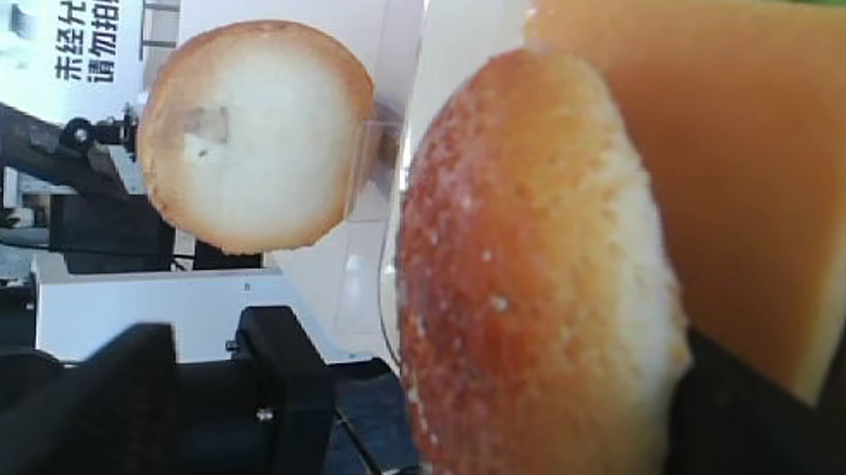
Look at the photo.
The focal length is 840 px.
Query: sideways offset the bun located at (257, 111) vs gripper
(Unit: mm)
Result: That's 56 mm to the left.
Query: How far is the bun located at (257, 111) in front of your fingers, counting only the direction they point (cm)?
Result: Looks like 20.3 cm.
